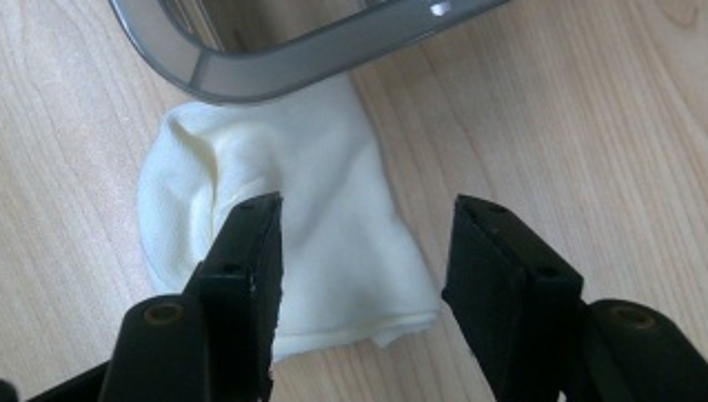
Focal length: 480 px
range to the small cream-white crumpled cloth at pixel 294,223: 15.2 cm.
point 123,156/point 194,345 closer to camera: Point 194,345.
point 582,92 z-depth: 19.1 cm.
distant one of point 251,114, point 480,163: Point 480,163.
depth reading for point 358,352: 18.4 cm.
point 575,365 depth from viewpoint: 7.4 cm.
